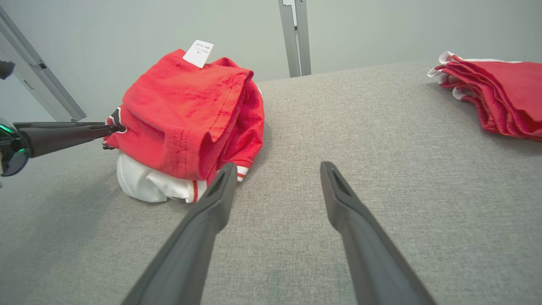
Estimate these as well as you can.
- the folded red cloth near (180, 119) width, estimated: 0.155 meters
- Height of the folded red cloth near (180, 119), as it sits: 0.100 meters
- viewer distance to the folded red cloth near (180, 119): 0.199 meters
